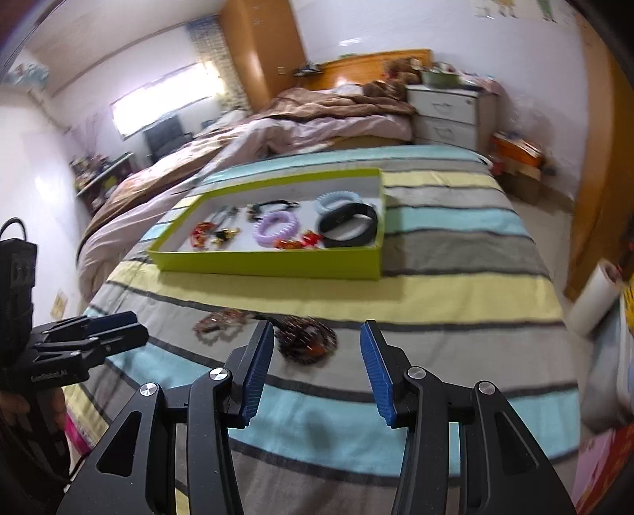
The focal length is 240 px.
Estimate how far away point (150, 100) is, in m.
1.884
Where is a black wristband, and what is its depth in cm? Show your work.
Location: (344, 213)
Edge pixels: (317, 226), (378, 223)
Size in the image = √((378 - 317)² + (226 - 223)²) = 61 px
Physical size ≈ 6.0 cm
Depth = focal length · physical size / size in the image = 240 · 6.0 / 61 = 23.6 cm
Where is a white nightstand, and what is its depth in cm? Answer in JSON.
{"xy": [452, 117], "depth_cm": 88.4}
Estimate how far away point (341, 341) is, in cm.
16.1
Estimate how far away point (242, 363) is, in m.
0.085
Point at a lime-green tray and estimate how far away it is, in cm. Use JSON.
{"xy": [348, 262], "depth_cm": 18.6}
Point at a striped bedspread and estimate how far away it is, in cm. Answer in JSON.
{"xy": [465, 297], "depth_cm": 15.8}
